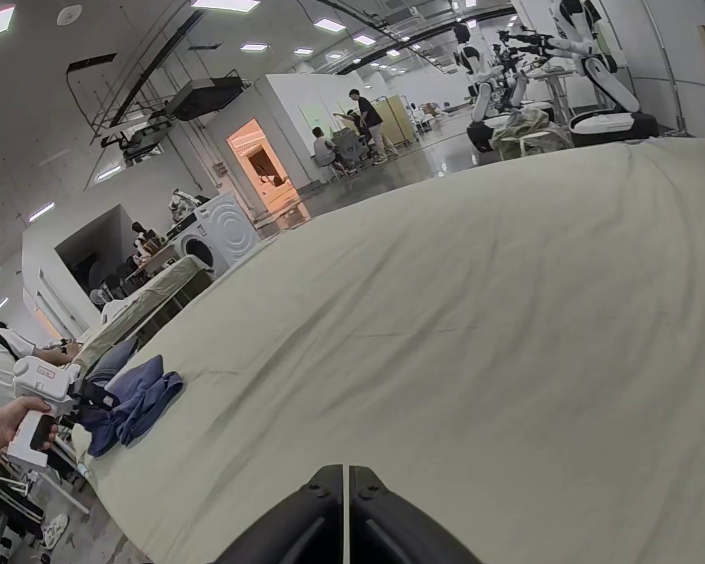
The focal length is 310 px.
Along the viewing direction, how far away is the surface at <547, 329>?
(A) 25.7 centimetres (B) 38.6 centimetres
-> A
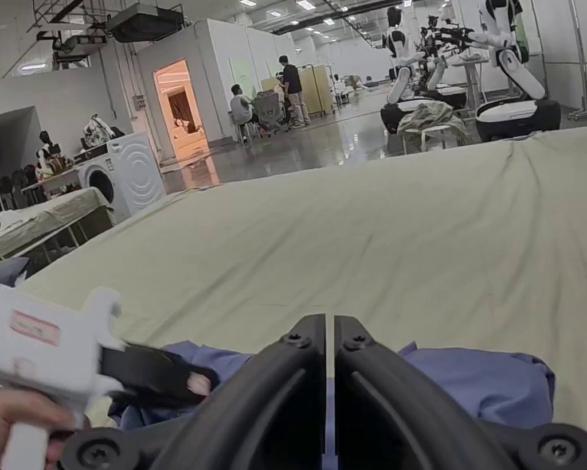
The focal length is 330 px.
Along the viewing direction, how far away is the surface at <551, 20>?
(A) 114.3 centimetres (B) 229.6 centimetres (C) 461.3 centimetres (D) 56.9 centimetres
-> B
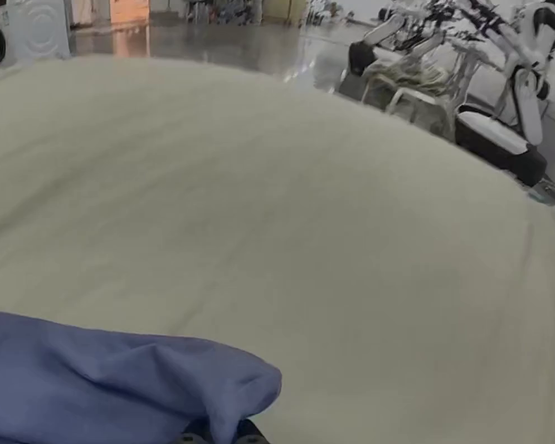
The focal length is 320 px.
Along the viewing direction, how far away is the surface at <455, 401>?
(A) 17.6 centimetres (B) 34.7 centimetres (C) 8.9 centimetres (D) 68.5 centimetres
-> A
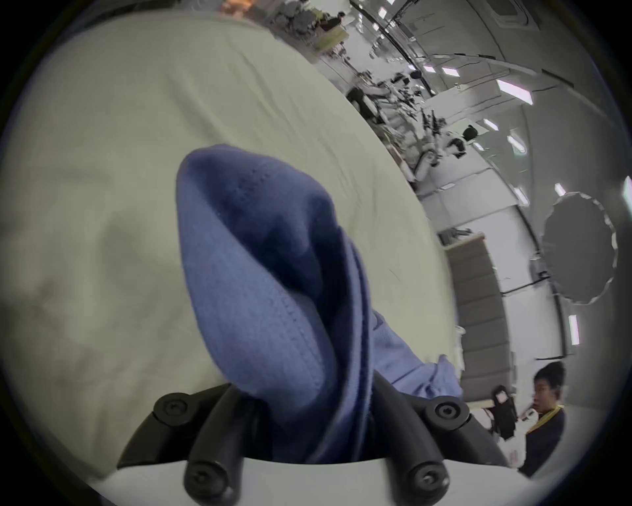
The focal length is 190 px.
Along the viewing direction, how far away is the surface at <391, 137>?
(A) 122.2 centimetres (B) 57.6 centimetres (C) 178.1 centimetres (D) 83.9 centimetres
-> A
